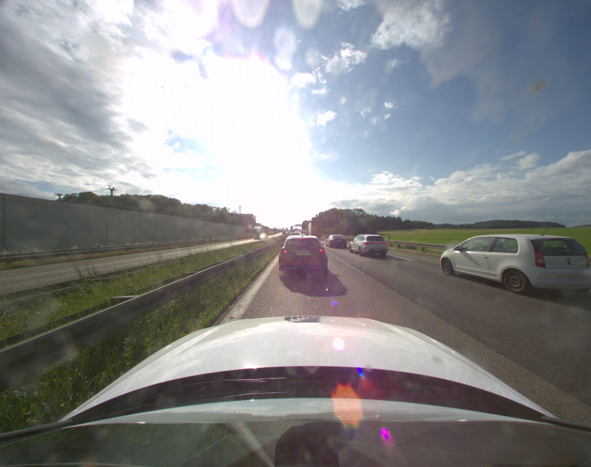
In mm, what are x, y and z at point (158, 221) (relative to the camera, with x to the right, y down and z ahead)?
(-25577, -1867, 39965)

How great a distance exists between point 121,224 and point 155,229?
7.72 meters

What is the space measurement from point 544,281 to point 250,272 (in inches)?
315

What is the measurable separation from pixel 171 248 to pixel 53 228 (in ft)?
39.5

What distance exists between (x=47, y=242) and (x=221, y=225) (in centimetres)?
5174

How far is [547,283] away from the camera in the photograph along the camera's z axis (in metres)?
5.00

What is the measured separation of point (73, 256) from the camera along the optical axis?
720 inches

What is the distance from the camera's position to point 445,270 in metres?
7.99

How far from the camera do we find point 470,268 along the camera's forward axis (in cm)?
685

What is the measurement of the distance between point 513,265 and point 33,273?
65.6 feet

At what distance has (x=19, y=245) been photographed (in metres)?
19.9

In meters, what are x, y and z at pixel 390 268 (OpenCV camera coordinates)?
(3.79, 1.51, 9.26)

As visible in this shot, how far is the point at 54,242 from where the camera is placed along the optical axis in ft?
74.3

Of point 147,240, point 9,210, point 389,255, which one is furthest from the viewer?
point 147,240

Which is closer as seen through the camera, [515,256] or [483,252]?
[515,256]

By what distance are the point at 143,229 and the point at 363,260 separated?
3744 centimetres

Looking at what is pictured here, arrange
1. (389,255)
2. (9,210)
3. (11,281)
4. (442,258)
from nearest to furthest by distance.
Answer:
(442,258) → (11,281) → (389,255) → (9,210)

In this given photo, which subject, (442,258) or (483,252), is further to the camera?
(442,258)

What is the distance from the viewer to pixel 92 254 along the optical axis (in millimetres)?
20252

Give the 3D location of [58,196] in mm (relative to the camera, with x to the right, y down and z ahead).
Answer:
(-59727, -8827, 54861)

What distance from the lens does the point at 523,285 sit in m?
5.26

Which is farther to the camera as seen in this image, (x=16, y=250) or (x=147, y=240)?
(x=147, y=240)

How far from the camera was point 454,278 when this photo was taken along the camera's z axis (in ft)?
23.4
